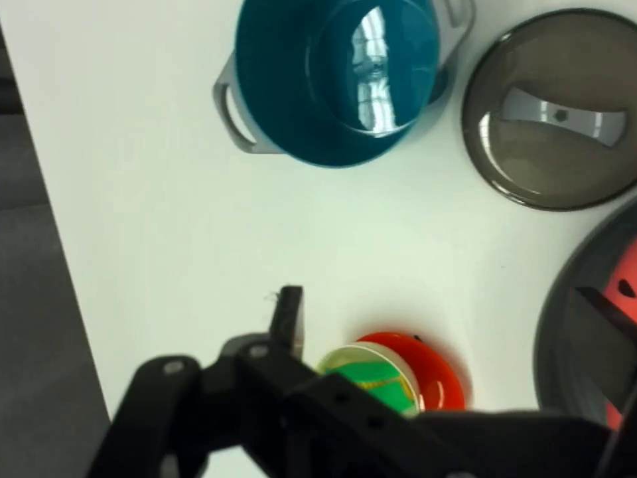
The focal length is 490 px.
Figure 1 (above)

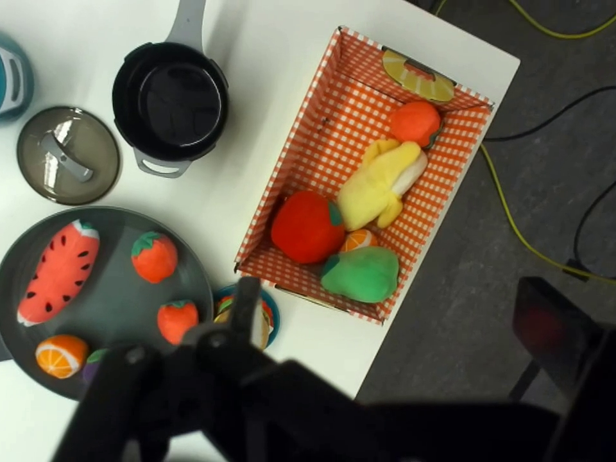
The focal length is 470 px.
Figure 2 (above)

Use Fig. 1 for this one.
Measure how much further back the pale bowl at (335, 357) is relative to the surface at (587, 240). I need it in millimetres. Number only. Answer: 98
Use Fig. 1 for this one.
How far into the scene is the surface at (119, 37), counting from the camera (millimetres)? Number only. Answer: 406
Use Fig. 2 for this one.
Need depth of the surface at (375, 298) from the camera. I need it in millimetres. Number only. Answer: 492
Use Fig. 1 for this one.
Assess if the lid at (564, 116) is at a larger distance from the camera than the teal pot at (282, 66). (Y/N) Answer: N
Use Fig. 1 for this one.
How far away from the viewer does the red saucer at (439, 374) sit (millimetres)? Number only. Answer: 338
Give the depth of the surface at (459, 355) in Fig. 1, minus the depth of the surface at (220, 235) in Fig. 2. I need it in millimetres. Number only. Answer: -237
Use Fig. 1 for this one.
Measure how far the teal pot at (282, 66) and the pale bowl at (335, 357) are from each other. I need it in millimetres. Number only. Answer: 200
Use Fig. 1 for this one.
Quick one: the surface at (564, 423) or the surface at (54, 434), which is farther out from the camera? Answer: surface at (54, 434)
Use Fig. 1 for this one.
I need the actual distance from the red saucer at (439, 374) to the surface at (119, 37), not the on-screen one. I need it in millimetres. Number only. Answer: 365
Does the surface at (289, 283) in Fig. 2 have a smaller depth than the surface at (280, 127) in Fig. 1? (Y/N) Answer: N
